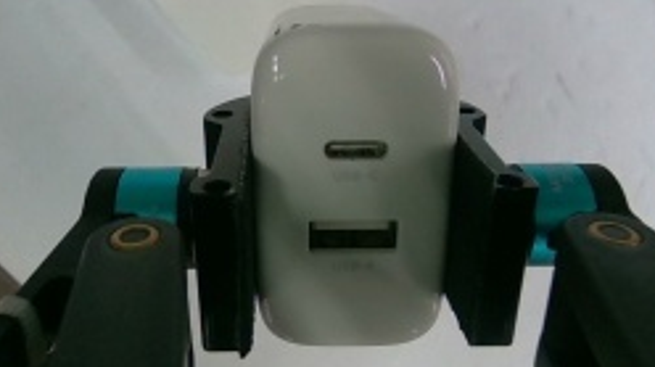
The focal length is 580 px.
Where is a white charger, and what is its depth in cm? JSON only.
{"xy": [355, 80], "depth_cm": 9.0}
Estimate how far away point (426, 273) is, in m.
0.099
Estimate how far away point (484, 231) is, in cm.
8.6
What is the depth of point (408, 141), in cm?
9.3
